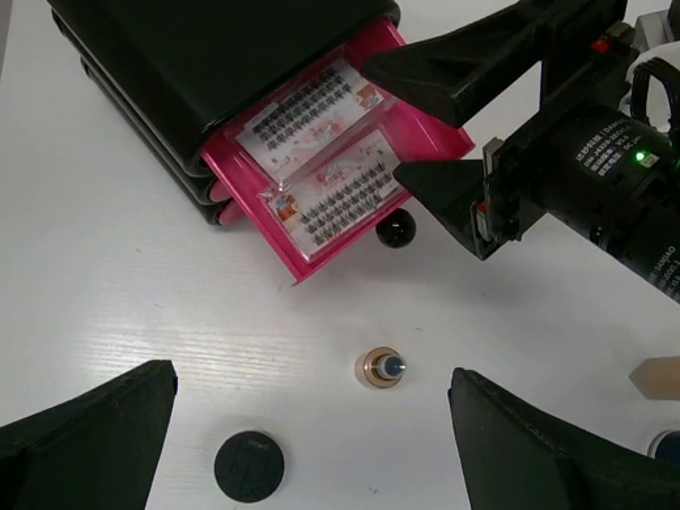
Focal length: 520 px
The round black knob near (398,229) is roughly 2.9 cm across.
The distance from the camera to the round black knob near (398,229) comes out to 37.6 cm.
